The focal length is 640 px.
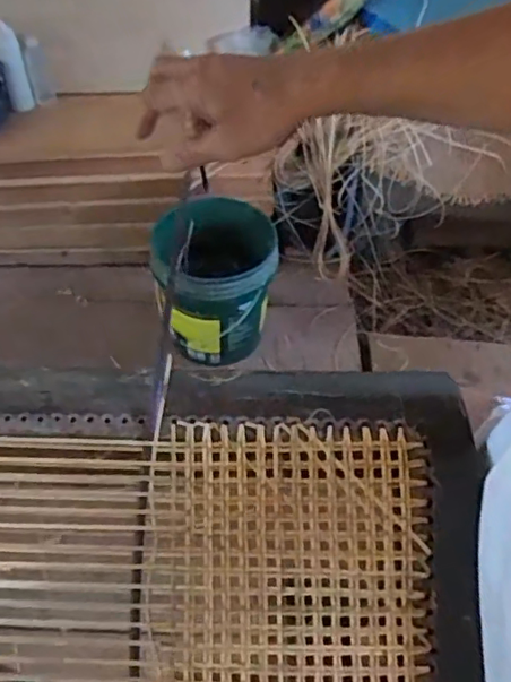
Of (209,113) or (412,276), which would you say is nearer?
(209,113)

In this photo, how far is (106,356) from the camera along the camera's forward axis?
1.56 meters

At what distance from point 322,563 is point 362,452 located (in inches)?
3.22

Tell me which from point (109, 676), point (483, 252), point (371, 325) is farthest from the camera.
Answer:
point (483, 252)

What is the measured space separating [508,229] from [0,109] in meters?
1.45

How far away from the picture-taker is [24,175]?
164.8cm

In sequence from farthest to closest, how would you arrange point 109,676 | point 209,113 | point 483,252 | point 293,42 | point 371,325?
point 483,252, point 371,325, point 293,42, point 209,113, point 109,676

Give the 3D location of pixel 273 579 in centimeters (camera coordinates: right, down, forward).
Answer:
(1.2, 16.6, 44.7)

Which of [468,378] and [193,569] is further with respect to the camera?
[468,378]

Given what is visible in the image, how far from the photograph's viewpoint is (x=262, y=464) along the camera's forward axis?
1.517 feet

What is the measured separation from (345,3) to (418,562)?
135.5 centimetres

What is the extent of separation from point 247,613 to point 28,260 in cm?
152.1

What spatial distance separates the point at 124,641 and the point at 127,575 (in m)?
0.04

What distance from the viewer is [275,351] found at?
1.57 meters

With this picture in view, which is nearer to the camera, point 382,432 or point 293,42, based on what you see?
point 382,432

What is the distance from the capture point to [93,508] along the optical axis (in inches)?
17.81

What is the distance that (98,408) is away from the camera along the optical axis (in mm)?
479

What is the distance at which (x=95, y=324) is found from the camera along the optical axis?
1.56m

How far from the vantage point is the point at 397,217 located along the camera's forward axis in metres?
1.58

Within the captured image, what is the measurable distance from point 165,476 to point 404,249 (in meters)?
1.53

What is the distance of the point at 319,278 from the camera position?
1.74 metres

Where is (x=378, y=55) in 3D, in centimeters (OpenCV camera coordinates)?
(8.2, -19.1, 44.0)

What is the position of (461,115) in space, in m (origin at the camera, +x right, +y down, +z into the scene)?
(0.137, -0.150, 0.441)
